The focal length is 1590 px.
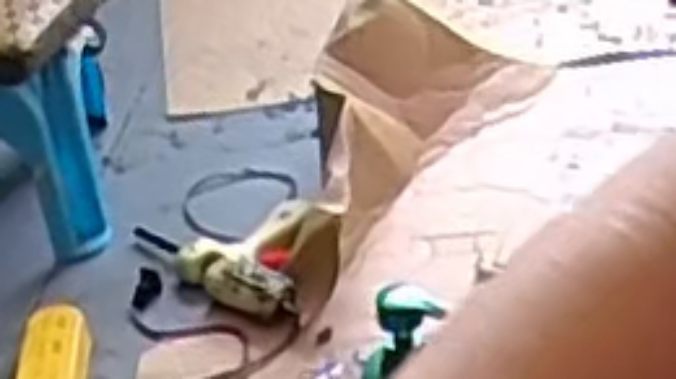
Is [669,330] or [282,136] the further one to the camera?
[282,136]

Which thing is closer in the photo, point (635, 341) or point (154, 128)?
point (635, 341)

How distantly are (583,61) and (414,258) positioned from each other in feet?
1.55

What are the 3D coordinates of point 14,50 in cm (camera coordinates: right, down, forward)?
(-30.6, -13.2, 149.9)

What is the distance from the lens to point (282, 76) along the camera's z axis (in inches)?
76.75

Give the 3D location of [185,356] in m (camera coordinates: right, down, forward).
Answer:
(-0.139, 0.153, 1.463)

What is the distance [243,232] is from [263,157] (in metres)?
0.14

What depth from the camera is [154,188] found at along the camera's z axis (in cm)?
172.3

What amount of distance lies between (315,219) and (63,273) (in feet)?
0.86

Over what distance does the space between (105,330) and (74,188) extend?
8.06 inches

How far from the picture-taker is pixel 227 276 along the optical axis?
60.50 inches

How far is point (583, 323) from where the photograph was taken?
346mm

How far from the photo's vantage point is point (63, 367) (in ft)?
4.68

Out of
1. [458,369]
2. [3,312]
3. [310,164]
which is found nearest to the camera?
[458,369]

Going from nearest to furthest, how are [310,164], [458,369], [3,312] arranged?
[458,369] → [3,312] → [310,164]

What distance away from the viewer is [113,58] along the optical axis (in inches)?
75.74

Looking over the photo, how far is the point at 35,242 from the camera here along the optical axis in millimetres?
1648

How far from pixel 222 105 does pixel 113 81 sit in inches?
5.30

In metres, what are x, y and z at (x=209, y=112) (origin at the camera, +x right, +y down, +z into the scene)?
(-0.154, -0.092, 1.896)

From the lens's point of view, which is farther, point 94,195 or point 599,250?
point 94,195

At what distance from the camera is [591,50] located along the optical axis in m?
1.95

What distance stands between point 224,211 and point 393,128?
20.3cm

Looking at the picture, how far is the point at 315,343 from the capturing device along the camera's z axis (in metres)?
1.47
